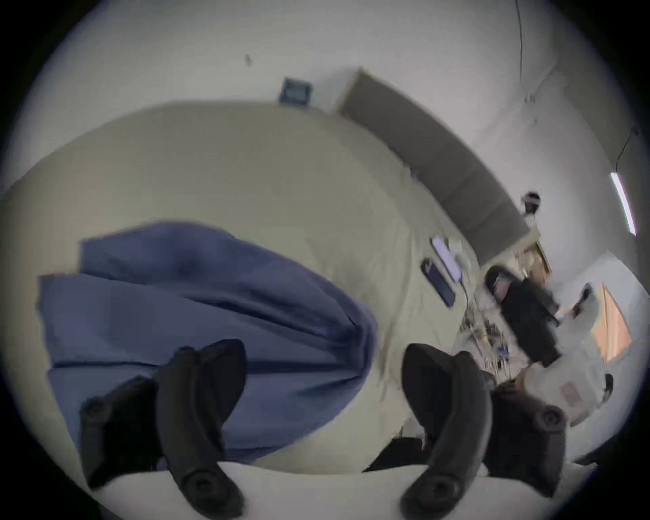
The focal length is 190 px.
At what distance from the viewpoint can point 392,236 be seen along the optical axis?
1.555ft

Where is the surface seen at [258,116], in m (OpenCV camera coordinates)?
(-0.241, -0.519, 0.536)

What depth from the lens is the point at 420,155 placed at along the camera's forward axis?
70.0 cm

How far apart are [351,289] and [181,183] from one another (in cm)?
37.6

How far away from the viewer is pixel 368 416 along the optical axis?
23.4 centimetres

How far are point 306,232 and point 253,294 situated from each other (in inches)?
6.17

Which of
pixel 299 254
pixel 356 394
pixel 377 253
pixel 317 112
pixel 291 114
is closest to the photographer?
pixel 356 394

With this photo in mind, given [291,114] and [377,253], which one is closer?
[377,253]

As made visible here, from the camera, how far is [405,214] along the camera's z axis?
1.830 ft

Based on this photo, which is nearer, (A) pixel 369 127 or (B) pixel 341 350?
(B) pixel 341 350

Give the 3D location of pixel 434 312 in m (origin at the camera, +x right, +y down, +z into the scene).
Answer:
(0.271, 0.130, 0.418)

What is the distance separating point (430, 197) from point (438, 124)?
33.7 centimetres

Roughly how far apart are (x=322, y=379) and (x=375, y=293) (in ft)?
0.628

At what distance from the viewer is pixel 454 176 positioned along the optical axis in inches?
24.85

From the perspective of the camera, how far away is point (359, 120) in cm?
83.9

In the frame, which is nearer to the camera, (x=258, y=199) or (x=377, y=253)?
(x=258, y=199)

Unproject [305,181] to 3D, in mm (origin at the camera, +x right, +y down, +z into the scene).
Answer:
(-47, -188, 427)

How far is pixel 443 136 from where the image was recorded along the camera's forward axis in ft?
1.969

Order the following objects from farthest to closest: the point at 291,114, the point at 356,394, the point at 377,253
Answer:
the point at 291,114
the point at 377,253
the point at 356,394

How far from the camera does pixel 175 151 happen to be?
0.994 feet

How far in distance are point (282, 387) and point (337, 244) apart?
0.266 metres

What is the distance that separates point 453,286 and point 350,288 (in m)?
0.418

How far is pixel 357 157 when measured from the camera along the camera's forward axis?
613 mm
